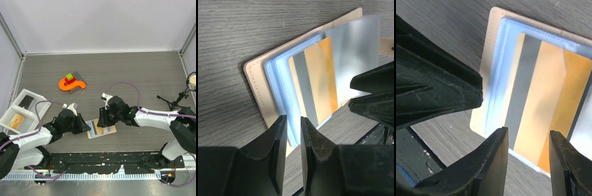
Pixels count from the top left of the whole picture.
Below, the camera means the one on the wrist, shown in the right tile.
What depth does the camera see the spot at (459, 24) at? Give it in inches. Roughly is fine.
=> 9 in
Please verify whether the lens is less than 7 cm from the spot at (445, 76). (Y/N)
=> N
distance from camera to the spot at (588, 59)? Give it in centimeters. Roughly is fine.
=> 14 cm
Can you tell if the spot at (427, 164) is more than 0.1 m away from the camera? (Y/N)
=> Y
